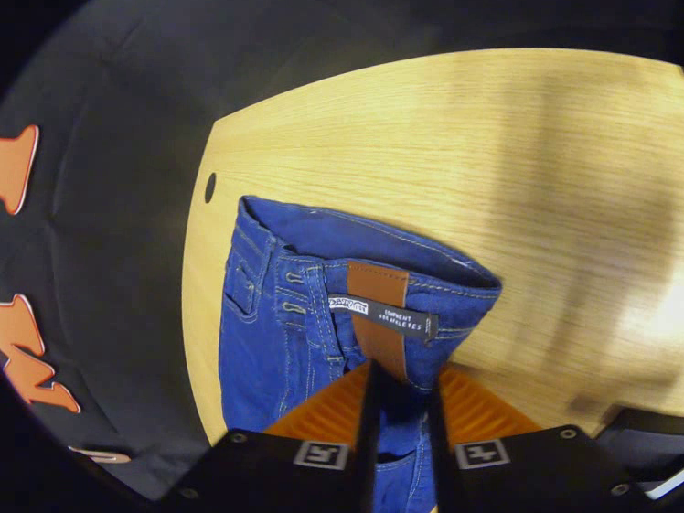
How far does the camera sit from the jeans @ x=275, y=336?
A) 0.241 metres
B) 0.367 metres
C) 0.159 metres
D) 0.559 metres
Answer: A
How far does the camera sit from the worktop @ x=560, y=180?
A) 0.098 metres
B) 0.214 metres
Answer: A
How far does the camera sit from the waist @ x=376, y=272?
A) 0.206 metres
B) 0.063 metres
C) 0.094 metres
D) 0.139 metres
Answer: D
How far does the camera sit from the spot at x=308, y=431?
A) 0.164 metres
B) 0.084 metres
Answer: B
